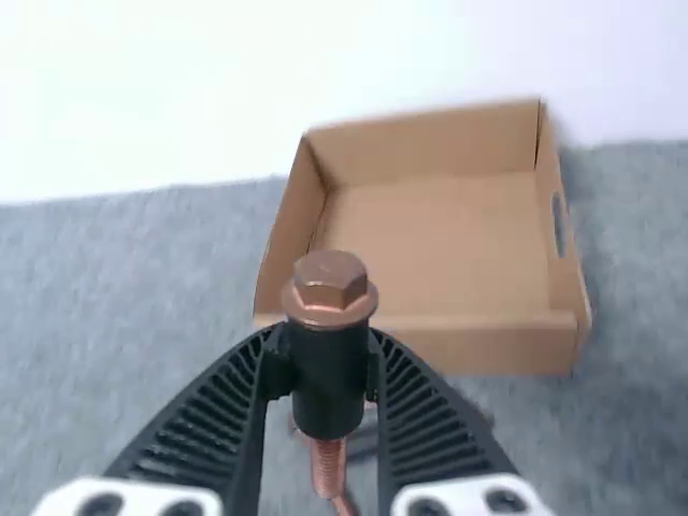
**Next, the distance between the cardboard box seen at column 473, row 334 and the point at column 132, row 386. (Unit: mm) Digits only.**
266

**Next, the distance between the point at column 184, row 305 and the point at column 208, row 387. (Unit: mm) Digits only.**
336

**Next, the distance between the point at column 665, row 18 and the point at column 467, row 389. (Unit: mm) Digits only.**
286

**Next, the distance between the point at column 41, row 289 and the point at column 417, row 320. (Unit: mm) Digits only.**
393

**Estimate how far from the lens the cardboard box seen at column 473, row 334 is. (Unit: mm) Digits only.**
269

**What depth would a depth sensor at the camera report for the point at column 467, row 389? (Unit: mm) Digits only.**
310

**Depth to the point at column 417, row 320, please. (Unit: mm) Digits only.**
278

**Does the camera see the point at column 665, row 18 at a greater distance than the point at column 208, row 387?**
Yes

